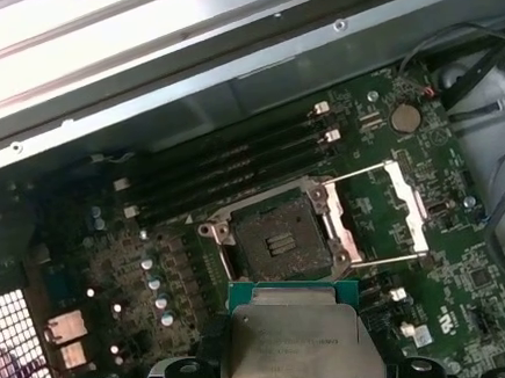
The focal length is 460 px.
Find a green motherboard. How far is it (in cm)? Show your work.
Location: (345, 183)
Edges: (93, 318), (484, 211)
Size in the image = sqrt((484 - 93)^2 + (318 - 211)^2) = 405 px
Physical size ≈ 28.0 cm
Depth = focal length * physical size / size in the image = 460 * 28.0 / 405 = 31.8 cm
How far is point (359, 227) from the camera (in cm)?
32.4
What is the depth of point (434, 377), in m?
0.108
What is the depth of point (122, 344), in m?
0.318
